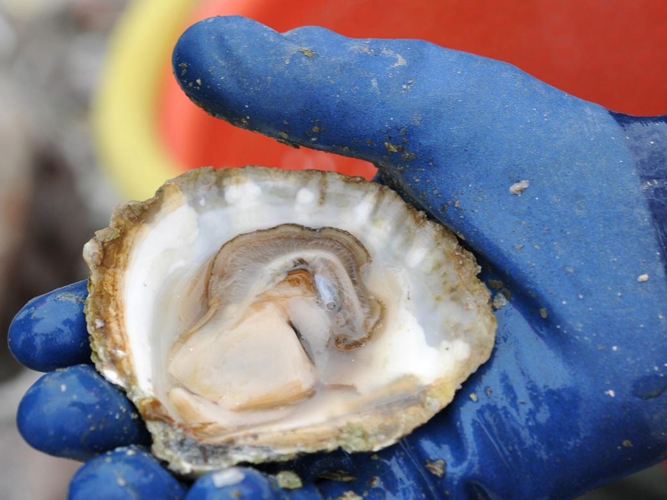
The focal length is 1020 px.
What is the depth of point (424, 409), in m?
0.207
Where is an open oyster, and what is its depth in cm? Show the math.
Pixel: (282, 313)
Edges: (88, 306), (492, 320)
Size in the image = sqrt((492 - 88)**2 + (320 - 306)**2) = 404 px
Physical size ~ 9.0 cm
Depth = focal length * physical size / size in the image = 1020 * 9.0 / 404 = 22.7 cm
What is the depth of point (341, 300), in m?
0.233
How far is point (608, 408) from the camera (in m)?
0.199
